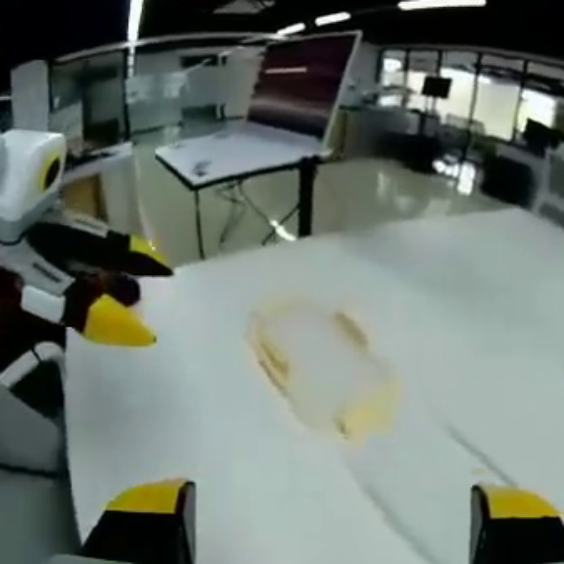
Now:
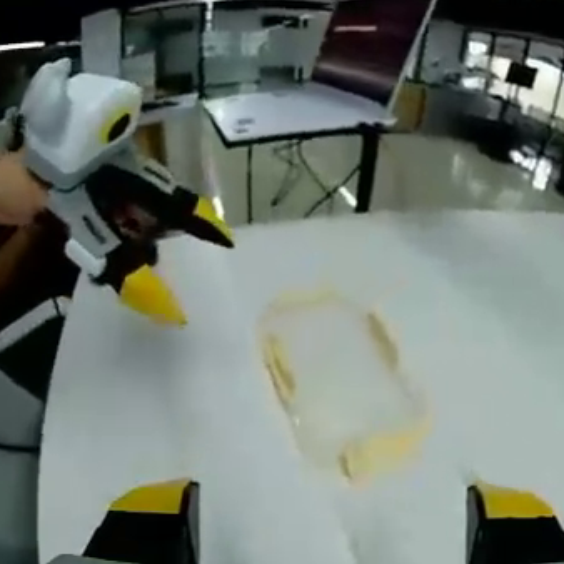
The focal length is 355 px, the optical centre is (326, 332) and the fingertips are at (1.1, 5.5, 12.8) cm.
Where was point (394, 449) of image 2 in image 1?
[379, 409]
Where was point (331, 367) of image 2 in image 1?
[313, 356]
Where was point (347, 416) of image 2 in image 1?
[335, 389]
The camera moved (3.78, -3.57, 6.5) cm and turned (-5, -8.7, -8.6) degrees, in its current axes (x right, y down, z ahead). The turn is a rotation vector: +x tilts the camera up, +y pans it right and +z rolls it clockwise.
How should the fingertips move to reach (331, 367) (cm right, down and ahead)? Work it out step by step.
In image 1: (313, 356)
Lens distortion: small
Without the rotation = (313, 356) rotated by (5, 8.7, 8.6) degrees = (366, 327)
Parallax in y = 327 - 367 = -40 px
Pixels from centre = 327 - 332 = -5 px
Depth = (focal length · move down - pixels from centre · move ahead) / parallax = (355 · (-3.57) - (-5) · 6.5) / (-40) = (-1267.35 - (-32.5)) / (-40) = -1234.85 / (-40) = 30.9 cm
Right of the camera = (x - centre x) · depth / focal length = (331 - 326) · 30.9 / 355 = 0.4 cm
Down from the camera = (y - centre y) · depth / focal length = (367 - 332) · 30.9 / 355 = 3.0 cm
Offset = (right, down, depth) - fingertips = (0.4, 3.0, 30.9) - (1.1, 5.5, 12.8) = (-0.7, -2.5, 18.1) cm
Would the fingertips close on that exact spot? no
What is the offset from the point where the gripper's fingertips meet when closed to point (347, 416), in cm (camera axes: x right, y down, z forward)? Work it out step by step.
In image 1: (335, 389)
Lens distortion: small
Without the rotation = (335, 389) rotated by (5, 8.7, 8.6) degrees = (383, 363)
Parallax in y = 363 - 416 = -53 px
Pixels from centre = 363 - 332 = 31 px
Depth = (focal length · move down - pixels from centre · move ahead) / parallax = (355 · (-3.57) - 31 · 6.5) / (-53) = (-1267.35 - 201.5) / (-53) = -1468.85 / (-53) = 27.7 cm
Right of the camera ≈ 1.7 cm
Down from the camera ≈ 6.7 cm
Offset = (right, down, depth) - fingertips = (1.7, 6.7, 27.7) - (1.1, 5.5, 12.8) = (0.6, 1.2, 14.9) cm
Would the fingertips close on that exact spot? no
